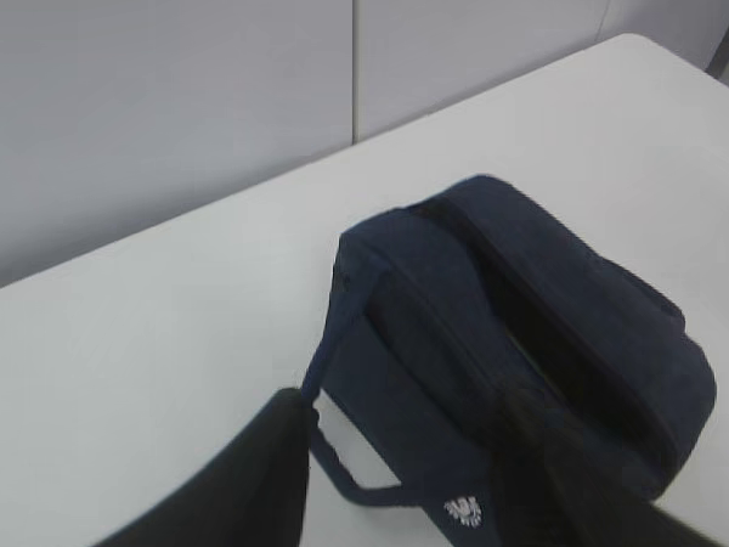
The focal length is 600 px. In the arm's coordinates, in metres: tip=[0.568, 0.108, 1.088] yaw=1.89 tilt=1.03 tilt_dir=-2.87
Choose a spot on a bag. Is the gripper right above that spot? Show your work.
Bag: pixel (535, 293)
Where the gripper would land: below the picture
Error right in the picture: about 0.091 m
Error up in the picture: about 0.150 m
Picture right, in the arm's axes = (cos(yaw), sin(yaw)) = (cos(1.89), sin(1.89)) = (-0.314, 0.949)
Picture up, in the arm's axes = (-sin(yaw), cos(yaw)) = (-0.949, -0.314)
Move = error right * picture right + error up * picture up = 0.091 * (-0.314, 0.949) + 0.150 * (-0.949, -0.314) = (-0.171, 0.039) m
New position = tip + move = (0.568, 0.108) + (-0.171, 0.039) = (0.397, 0.147) m
Distance to move = sqrt((-0.171)^2 + 0.039^2) = 0.175 m
Lined up (within 0.02 m)? 0.175 >= 0.02, so no
